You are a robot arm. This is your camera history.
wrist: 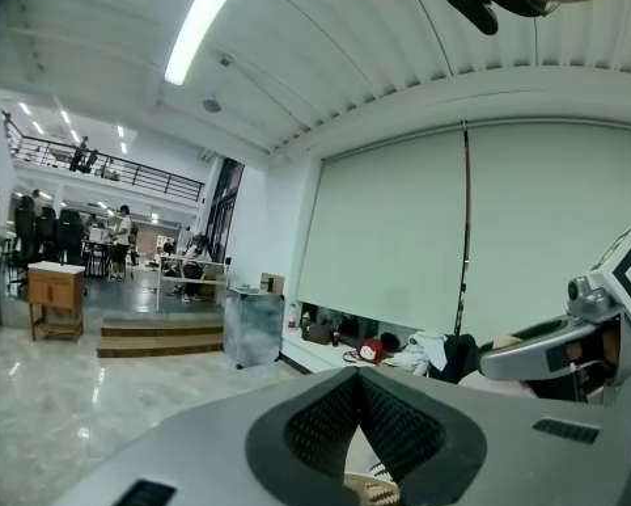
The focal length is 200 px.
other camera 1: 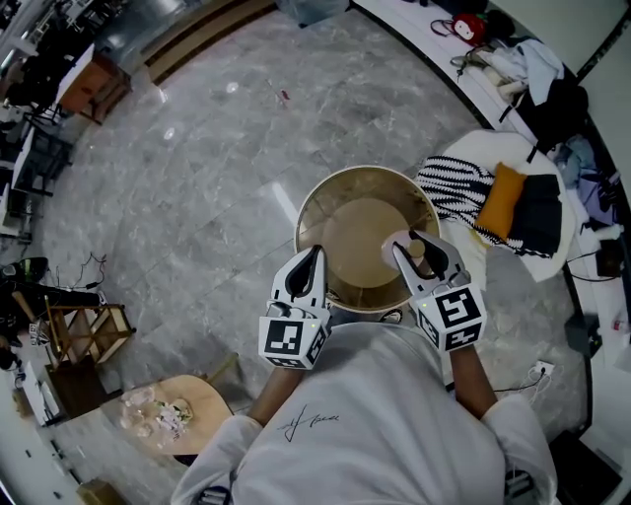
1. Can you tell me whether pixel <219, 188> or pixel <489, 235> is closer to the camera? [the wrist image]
pixel <489, 235>
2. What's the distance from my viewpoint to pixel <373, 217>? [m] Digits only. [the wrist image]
1.82
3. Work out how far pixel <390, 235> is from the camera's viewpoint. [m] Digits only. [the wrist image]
1.66
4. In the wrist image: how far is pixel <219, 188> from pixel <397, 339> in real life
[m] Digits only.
4.87
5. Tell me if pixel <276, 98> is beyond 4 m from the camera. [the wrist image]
no
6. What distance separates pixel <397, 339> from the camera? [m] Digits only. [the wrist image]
1.71
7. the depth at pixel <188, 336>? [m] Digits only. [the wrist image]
2.14
